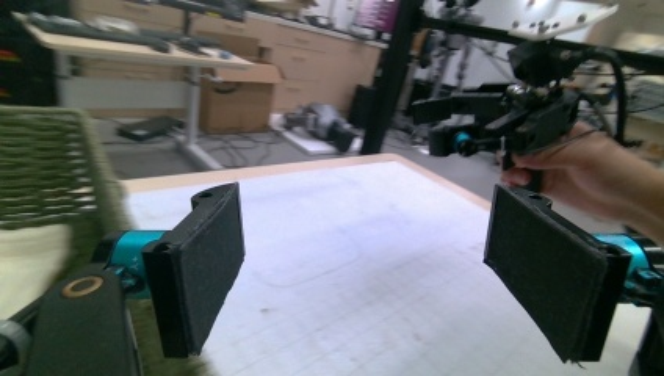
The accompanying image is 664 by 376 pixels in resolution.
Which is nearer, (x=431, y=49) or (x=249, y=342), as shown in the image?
(x=249, y=342)

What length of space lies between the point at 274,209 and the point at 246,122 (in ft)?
7.31

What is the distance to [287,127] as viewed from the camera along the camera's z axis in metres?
2.81

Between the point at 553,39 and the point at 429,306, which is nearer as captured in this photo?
the point at 553,39

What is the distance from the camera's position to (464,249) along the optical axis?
49.2 cm

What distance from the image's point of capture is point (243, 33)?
8.097 feet

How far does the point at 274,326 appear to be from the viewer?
298 mm

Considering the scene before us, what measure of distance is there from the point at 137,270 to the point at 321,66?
10.480 ft

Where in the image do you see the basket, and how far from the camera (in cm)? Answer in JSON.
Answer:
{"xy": [47, 165], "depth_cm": 31.8}

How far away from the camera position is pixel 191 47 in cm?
154.1

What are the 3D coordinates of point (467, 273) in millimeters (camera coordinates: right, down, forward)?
(175, 110, 439)

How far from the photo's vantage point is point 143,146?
6.672ft

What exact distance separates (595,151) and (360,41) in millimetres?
3225

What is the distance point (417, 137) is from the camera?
3554 millimetres

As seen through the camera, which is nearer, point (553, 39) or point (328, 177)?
point (553, 39)

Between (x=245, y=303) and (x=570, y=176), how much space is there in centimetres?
31.5

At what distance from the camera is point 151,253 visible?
0.07m

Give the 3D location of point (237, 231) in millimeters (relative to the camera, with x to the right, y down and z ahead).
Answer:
(-27, 12, 97)
